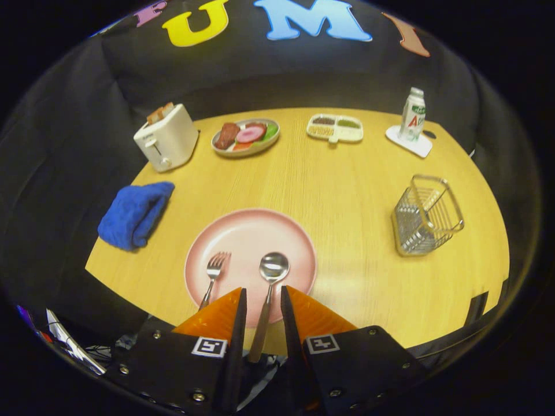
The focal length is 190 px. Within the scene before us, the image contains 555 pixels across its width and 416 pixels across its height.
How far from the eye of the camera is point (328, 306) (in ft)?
0.713

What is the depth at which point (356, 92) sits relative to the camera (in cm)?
49.1

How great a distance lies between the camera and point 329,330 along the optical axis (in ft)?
0.252

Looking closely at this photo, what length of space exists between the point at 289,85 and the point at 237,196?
50.4 cm

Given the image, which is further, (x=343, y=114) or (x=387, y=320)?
(x=343, y=114)

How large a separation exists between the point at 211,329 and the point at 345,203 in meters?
0.307

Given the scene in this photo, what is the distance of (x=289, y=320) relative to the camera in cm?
9.2

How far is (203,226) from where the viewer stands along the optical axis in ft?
1.108

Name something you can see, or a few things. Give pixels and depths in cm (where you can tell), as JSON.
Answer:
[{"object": "bottle", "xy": [413, 114]}, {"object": "toaster", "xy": [167, 137], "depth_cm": 37.7}, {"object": "blue cloth", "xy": [136, 214], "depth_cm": 30.0}, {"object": "divided tray", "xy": [335, 127], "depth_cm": 47.4}, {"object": "spoon", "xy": [272, 271], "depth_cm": 25.3}, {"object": "wire cutlery holder", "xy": [426, 214]}]

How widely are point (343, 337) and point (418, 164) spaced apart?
1.557 feet

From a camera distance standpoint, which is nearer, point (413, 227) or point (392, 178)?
point (413, 227)

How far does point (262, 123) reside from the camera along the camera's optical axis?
527mm

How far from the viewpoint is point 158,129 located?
345mm

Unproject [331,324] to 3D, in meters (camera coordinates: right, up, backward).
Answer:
(0.033, -0.076, -0.083)

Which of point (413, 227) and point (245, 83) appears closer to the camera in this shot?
point (413, 227)

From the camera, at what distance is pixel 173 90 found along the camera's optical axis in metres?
0.500

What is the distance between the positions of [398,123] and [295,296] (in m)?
0.692

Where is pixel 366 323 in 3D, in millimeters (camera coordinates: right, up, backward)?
(129, -184, -187)
